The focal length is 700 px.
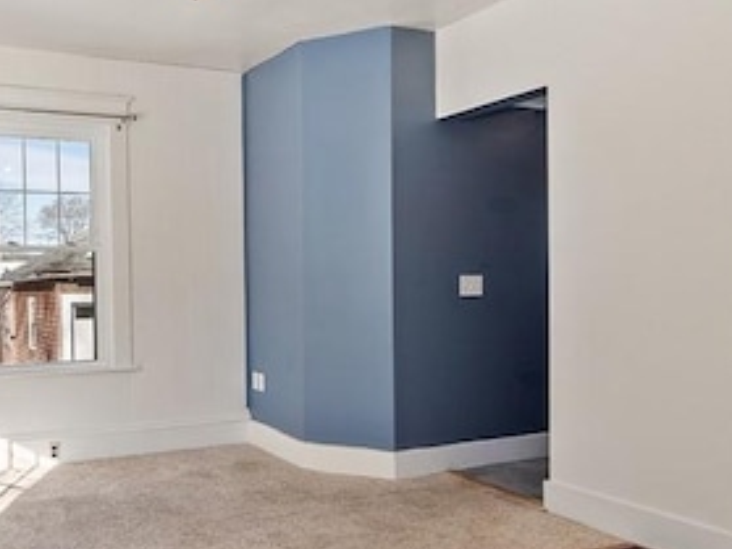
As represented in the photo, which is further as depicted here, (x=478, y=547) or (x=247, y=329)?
(x=247, y=329)

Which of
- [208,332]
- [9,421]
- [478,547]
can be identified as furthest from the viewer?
[208,332]

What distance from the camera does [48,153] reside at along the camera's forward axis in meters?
4.14

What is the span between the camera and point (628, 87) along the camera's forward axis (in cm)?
322

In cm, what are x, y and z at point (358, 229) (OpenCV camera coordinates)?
(-8, -26, 412)

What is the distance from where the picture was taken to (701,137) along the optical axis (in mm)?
2960

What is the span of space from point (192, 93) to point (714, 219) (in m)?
3.14

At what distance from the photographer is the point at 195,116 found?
459 centimetres

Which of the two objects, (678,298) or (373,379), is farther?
(373,379)

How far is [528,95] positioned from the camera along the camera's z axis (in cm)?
375

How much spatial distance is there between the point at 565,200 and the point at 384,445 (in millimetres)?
1632

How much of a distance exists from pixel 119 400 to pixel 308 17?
2.58 metres

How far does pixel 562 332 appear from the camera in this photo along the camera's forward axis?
3.58m

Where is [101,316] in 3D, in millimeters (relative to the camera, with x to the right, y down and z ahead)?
(-1735, 272, 4288)

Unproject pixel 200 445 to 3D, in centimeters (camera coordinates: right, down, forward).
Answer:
(-113, 114, 454)

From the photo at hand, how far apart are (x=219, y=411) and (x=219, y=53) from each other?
7.71ft

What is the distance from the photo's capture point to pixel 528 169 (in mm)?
4554

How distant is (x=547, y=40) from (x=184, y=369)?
2.86m

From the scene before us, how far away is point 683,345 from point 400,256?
4.99ft

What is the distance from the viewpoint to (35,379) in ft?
13.1

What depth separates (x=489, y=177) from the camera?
4418 mm

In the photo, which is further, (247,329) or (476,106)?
(247,329)

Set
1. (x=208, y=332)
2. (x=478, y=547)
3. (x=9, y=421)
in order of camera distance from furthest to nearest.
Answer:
(x=208, y=332) → (x=9, y=421) → (x=478, y=547)
